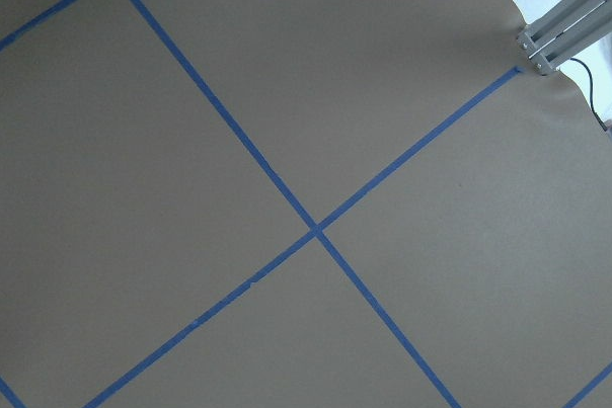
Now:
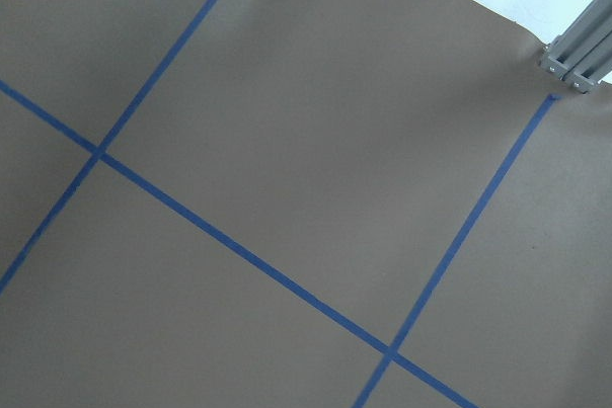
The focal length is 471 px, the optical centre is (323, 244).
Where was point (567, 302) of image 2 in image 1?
[471, 237]
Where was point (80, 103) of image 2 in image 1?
out of view
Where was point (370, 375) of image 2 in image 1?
[294, 242]
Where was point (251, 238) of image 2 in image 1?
[230, 95]
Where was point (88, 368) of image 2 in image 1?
[48, 156]
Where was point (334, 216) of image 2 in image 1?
[307, 102]
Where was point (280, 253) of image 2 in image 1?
[250, 117]
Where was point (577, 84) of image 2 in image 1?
[539, 65]
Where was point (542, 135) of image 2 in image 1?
[498, 97]
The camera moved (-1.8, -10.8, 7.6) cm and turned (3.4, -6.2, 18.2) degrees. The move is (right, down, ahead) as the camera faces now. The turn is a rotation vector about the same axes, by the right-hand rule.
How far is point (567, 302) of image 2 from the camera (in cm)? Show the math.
Match in image 1: (471, 237)
Lens distortion: small
Corrected for the turn = (471, 237) rotated by (-3.4, 6.2, -18.2) degrees = (522, 209)
Parallax in y = 209 - 302 = -93 px
Pixels from centre = 209 - 244 = -35 px
Depth = (focal length * move down - pixels from centre * move ahead) / parallax = (471 * (-10.8) - (-35) * 7.6) / (-93) = (-5086.8 - (-266)) / (-93) = -4820.8 / (-93) = 51.8 cm
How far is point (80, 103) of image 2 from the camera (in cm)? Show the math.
Match in image 1: out of view, so can't triangulate
Estimated depth: about 54.9 cm
